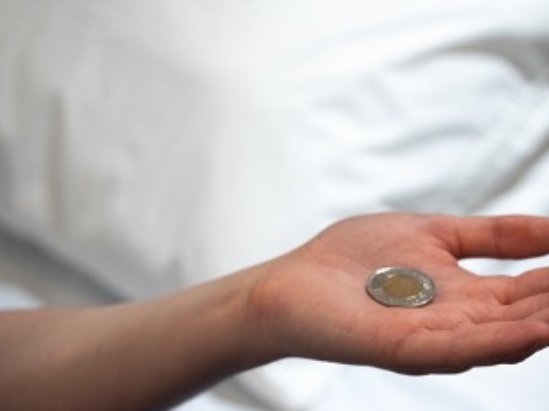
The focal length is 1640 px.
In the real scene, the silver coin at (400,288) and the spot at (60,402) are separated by 194 mm, point to point.
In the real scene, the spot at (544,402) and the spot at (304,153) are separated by 192 mm, point to point.
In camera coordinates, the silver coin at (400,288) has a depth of 667 mm.
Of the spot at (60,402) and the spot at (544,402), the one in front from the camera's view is the spot at (60,402).
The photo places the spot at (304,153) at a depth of 891 mm.
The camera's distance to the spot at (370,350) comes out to 638 mm.
